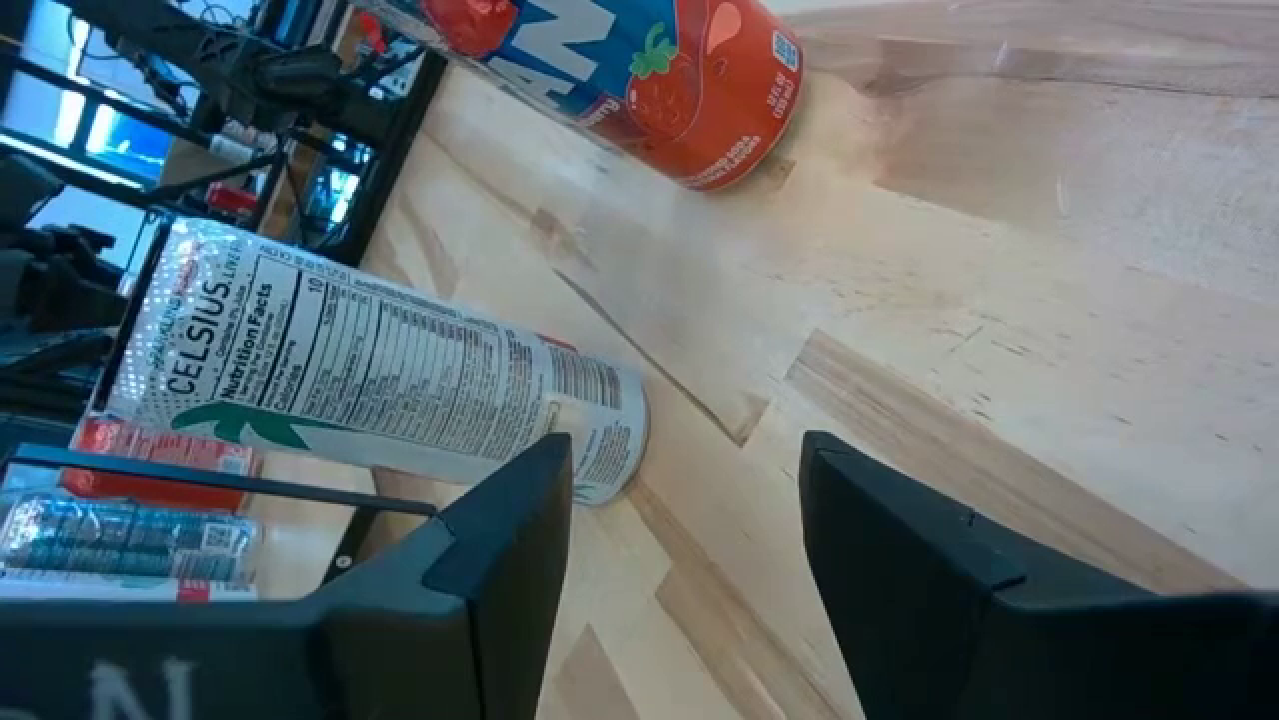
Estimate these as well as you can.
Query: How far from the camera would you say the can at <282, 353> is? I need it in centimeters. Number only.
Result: 16.4
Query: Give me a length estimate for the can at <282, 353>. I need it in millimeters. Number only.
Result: 154
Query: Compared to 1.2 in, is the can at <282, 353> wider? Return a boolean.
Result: true
